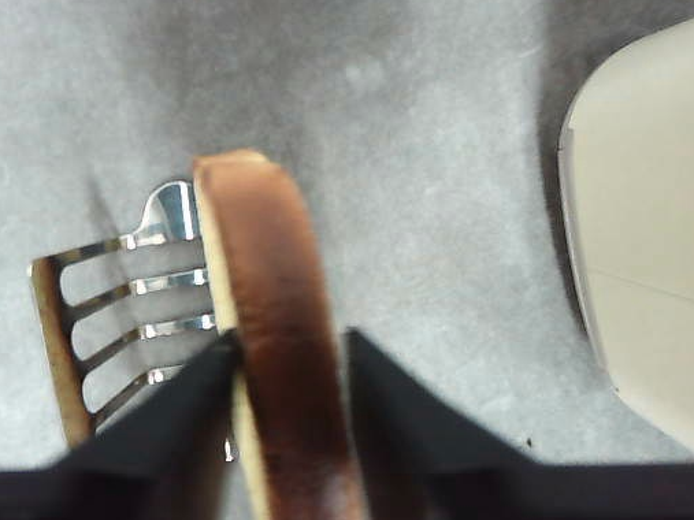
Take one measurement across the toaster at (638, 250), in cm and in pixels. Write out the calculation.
True size ≈ 13.8 cm
Edges: (638, 40), (638, 413)
Size in the image = 413 − 40 = 373 px
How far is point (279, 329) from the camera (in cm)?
10.8
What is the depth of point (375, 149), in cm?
25.6
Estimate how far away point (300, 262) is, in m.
0.111
